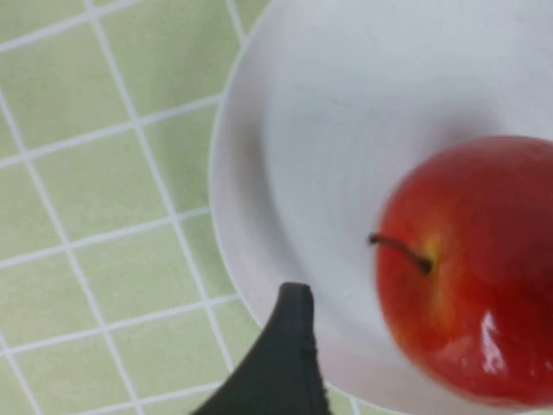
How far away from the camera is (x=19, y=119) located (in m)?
0.21

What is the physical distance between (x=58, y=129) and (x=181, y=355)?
109 millimetres

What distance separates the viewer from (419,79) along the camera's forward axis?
0.19m

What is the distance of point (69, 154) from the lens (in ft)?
0.69

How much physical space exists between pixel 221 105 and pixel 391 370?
0.13 m

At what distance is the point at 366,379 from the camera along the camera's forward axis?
21.2 centimetres

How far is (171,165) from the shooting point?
207 mm

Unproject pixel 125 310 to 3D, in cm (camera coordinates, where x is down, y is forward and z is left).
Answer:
(4.2, 22.8, 6.4)

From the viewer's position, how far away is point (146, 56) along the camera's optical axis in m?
0.20

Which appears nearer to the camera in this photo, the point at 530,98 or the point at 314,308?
the point at 530,98

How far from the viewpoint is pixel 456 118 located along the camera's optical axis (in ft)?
0.62

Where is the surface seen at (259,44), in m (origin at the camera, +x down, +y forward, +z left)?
(-0.057, 0.175, 0.005)

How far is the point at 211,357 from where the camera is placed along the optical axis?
23.1 cm

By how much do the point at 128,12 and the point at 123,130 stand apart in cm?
4.3

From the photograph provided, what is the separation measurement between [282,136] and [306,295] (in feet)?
0.34

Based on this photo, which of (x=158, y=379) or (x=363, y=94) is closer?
(x=363, y=94)

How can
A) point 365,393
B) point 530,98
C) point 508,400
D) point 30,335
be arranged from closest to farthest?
point 508,400, point 530,98, point 365,393, point 30,335

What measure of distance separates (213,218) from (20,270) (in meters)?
0.10

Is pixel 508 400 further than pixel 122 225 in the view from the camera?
No

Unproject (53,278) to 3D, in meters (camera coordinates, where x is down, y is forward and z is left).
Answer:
(0.028, 0.227, 0.095)

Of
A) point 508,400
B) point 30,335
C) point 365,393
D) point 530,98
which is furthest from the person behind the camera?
point 30,335

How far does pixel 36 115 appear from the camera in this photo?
0.21m

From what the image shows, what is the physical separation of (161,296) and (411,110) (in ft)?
0.42
